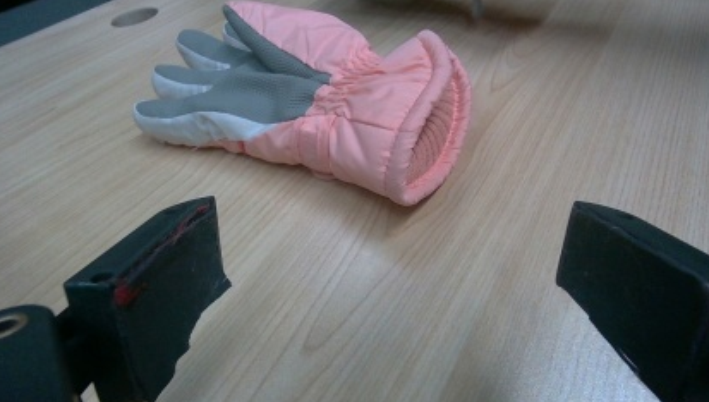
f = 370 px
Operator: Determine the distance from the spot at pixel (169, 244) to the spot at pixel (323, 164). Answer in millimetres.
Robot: Approximately 114mm.
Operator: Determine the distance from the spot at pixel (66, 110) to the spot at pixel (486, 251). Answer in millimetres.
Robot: Approximately 311mm.
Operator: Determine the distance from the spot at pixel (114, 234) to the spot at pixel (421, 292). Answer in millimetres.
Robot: Approximately 152mm.
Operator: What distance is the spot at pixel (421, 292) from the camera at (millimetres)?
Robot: Close to 145mm.
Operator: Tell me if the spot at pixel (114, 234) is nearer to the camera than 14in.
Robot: Yes.
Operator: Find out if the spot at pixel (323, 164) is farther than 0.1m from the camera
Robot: Yes.
